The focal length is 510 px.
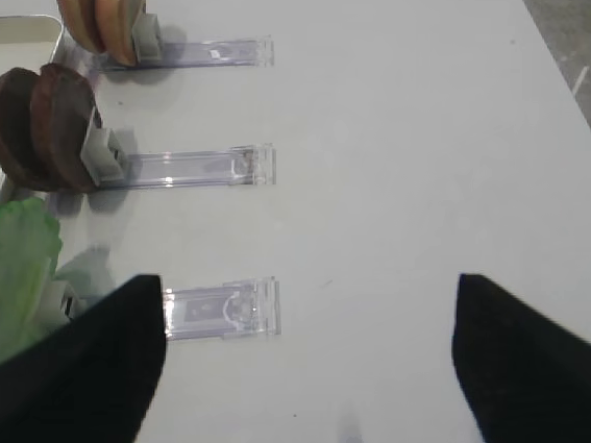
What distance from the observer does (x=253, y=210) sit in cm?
37.3

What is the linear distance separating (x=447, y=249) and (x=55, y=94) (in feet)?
0.890

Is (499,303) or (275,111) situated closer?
(499,303)

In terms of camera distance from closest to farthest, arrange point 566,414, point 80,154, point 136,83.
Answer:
point 566,414 < point 80,154 < point 136,83

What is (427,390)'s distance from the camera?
0.984 ft

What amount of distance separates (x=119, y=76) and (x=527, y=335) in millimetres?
442

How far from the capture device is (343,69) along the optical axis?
1.549 feet

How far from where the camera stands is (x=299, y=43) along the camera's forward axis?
1.618ft

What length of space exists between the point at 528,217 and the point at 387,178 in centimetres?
10.7

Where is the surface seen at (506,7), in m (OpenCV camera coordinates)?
(0.225, -0.228, 0.533)

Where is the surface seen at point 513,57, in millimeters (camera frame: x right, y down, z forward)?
(211, -159, 485)

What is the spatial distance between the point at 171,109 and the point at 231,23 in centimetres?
13.5

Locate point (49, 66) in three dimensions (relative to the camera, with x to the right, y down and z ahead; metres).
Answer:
(-0.150, -0.095, 0.314)

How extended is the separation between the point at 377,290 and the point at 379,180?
0.096m

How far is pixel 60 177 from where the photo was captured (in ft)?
1.082

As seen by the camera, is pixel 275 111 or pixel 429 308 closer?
pixel 429 308

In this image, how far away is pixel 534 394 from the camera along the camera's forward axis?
85 mm

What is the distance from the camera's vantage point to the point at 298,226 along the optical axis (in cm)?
36.4

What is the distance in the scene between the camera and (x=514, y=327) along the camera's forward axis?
0.303 feet

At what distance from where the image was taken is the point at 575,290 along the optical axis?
338mm

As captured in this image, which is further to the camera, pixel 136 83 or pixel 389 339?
pixel 136 83

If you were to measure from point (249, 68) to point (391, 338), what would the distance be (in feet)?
0.931

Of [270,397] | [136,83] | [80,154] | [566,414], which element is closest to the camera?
[566,414]
